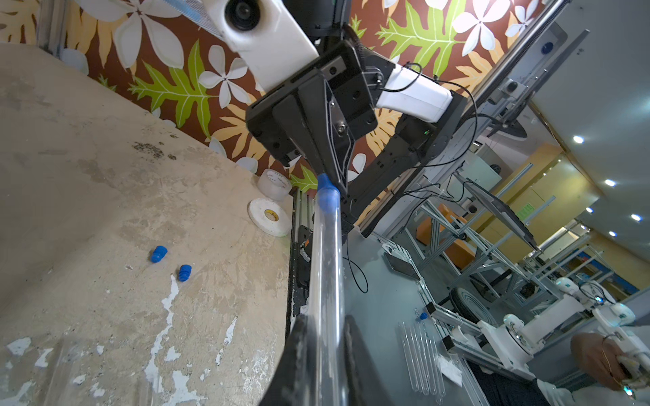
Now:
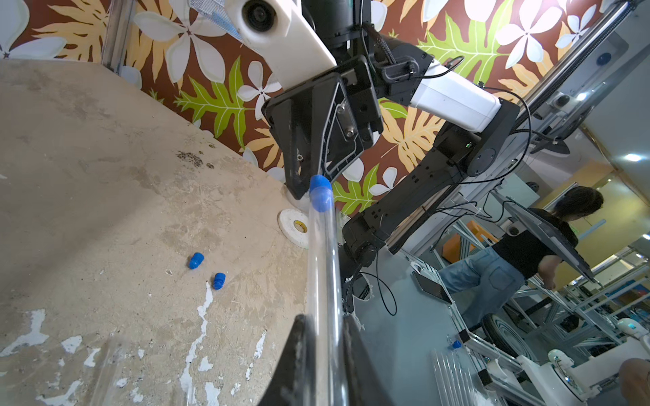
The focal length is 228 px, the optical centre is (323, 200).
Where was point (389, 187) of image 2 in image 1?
[359, 173]
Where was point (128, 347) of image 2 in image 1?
[85, 344]
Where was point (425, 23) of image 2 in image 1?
[386, 9]
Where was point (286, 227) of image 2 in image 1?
[257, 216]
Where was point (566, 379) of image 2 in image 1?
[517, 337]
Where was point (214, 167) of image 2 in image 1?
[176, 158]
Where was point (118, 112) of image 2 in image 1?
[61, 100]
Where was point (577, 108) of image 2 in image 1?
[524, 93]
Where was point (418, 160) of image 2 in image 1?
[385, 146]
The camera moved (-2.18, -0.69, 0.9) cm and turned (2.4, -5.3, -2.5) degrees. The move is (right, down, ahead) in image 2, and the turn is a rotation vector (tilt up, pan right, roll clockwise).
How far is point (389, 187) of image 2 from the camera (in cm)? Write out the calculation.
Match in image 1: (359, 173)
Lens distortion: small
Without the rotation = (359, 173) rotated by (-2.4, 5.3, 2.5) degrees = (382, 184)
Disparity in x = 382 − 389 = -7 px, too small to triangulate
Estimated depth ≈ 77.9 cm
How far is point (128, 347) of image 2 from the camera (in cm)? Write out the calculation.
Match in image 1: (85, 344)
Lens distortion: small, but non-square pixels can throw off triangulation
Estimated depth ≈ 24.5 cm
